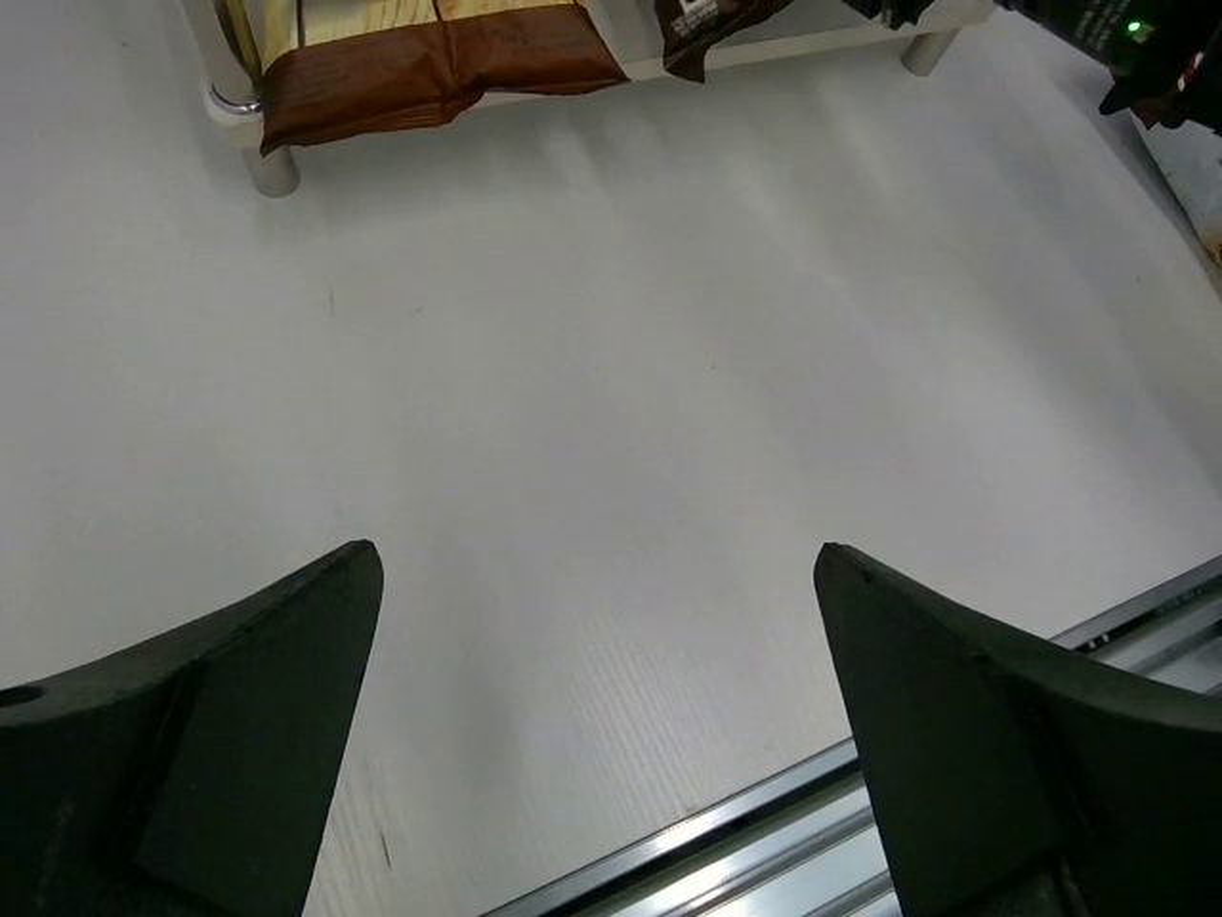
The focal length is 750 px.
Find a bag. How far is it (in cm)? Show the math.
Pixel: (354, 65)
Endpoints: (264, 77), (625, 77)
Size in the image = 625 − 264 = 361 px
True size ≈ 16.9 cm
Depth = focal length × true size ÷ size in the image = 750 × 16.9 ÷ 361 = 35.1 cm
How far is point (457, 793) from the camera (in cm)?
34.0
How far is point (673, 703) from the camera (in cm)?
37.0
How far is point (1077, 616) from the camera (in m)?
0.426
